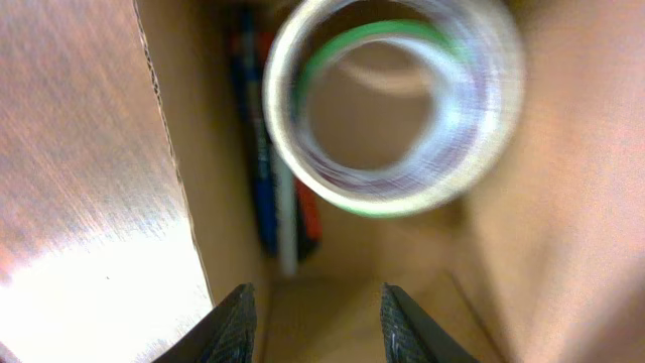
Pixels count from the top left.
Depth ordering question: the spot at pixel [368, 280] in front of the spot at pixel [56, 50] relative to the camera?
=> no
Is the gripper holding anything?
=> No, nothing is visible between the two dark fingertips at the bottom edge.
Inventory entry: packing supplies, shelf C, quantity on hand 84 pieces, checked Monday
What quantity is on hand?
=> 84 pieces
Could you tell me how far apart the tape roll seen at [392, 106] and the spot at pixel [368, 280] really are?
=> 12.7 cm
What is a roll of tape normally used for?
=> It is used for sticking things together or sealing packages.
the depth at the tape roll seen at [392, 106]?
=> 19.8 cm
depth from camera for the spot at pixel [244, 326]
=> 8.4 cm
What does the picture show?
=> A blurry close view into a cardboard box on a wooden surface, with rolls of tape and a few pens or markers inside.
